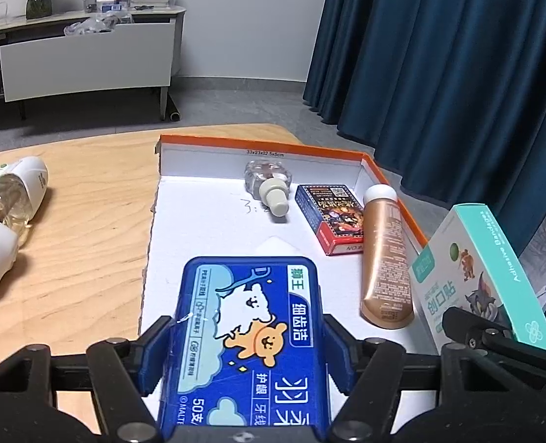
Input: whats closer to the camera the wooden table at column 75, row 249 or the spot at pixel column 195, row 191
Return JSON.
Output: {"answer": "wooden table at column 75, row 249"}
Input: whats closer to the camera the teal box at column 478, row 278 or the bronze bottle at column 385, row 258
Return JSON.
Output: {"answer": "teal box"}
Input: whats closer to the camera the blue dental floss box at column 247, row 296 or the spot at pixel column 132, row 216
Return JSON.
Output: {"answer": "blue dental floss box at column 247, row 296"}
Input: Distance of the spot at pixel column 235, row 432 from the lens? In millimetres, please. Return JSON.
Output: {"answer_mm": 58}
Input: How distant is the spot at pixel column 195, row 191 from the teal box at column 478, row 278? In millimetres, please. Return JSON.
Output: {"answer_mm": 279}
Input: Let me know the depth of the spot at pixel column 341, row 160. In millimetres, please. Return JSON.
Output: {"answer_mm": 405}
